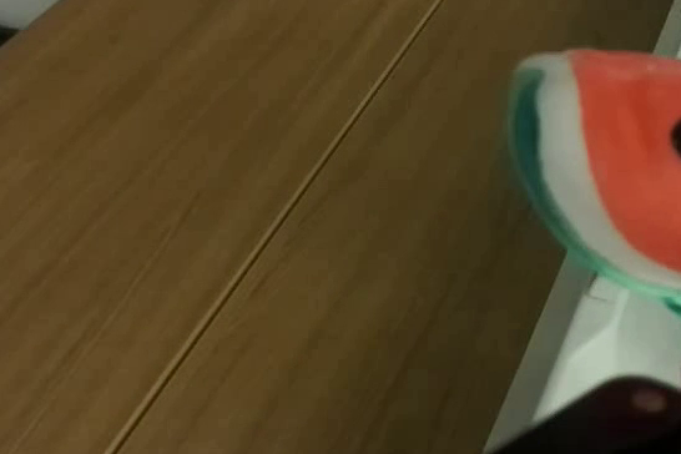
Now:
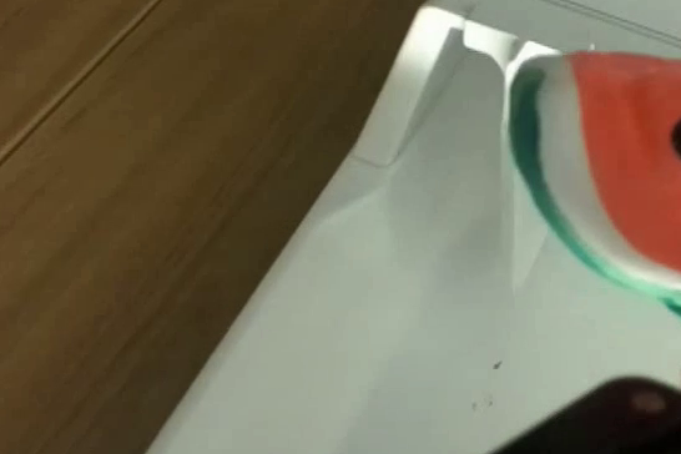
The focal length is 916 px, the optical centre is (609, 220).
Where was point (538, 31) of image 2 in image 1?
out of view
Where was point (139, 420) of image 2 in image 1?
out of view
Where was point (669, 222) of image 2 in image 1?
moved
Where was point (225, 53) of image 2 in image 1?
[381, 212]
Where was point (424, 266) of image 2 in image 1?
hidden
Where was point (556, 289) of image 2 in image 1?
out of view
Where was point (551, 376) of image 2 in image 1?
out of view
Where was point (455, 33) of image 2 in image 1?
out of view
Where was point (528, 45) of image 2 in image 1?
out of view
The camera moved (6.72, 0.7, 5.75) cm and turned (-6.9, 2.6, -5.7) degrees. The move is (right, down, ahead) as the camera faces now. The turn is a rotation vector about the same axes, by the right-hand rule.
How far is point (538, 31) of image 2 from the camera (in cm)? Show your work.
In image 1: out of view, so can't triangulate
Depth by eye ≈ 28.9 cm
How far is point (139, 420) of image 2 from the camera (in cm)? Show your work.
In image 1: out of view, so can't triangulate
Depth by eye ≈ 50.3 cm
